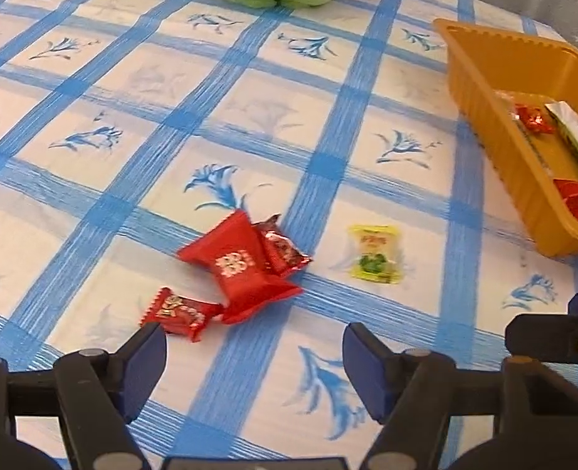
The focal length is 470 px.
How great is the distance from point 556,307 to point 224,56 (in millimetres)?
371

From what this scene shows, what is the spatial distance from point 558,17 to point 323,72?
0.59m

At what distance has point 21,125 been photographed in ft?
1.11

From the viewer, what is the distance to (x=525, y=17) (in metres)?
0.68

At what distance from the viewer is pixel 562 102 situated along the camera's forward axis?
435mm

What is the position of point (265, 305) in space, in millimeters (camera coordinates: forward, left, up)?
(274, 14, -42)

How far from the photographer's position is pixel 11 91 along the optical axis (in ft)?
1.19

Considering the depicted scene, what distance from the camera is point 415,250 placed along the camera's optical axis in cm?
31.9

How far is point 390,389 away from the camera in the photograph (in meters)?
0.10

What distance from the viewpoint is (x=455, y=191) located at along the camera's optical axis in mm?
366

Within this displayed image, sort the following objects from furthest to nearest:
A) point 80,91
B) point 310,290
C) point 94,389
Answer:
point 80,91, point 310,290, point 94,389

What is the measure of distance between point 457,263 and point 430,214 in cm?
4.6

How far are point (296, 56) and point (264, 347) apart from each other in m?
0.31

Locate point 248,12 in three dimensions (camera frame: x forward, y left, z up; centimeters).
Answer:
(50.3, 4.5, 26.0)

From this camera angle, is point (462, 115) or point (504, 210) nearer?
point (504, 210)

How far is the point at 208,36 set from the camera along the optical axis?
454 millimetres

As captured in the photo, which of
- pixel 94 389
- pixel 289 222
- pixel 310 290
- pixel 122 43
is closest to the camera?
pixel 94 389

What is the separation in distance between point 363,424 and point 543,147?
0.34 metres

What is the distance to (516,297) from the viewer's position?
30.5 cm

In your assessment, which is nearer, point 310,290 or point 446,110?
point 310,290

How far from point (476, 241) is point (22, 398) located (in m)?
0.32

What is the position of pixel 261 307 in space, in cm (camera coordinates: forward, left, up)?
(25.2, 1.5, -3.9)

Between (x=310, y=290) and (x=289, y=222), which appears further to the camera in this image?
(x=289, y=222)
